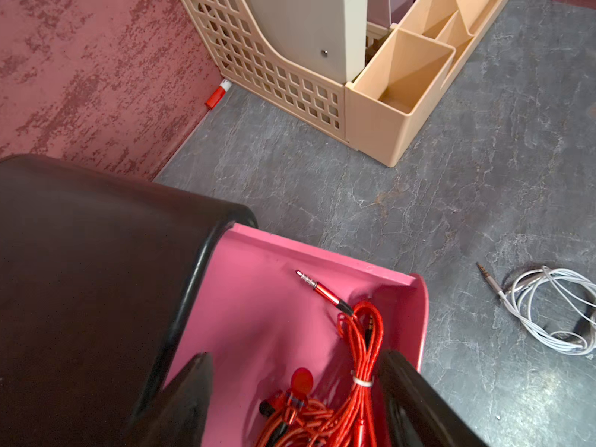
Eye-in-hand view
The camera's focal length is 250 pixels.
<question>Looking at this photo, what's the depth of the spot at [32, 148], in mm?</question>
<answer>274mm</answer>
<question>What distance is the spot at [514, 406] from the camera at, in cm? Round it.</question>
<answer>23cm</answer>
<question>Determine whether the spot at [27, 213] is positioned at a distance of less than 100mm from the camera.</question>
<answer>no</answer>
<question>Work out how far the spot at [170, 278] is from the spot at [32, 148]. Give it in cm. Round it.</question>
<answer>29cm</answer>
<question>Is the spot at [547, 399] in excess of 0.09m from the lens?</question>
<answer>yes</answer>
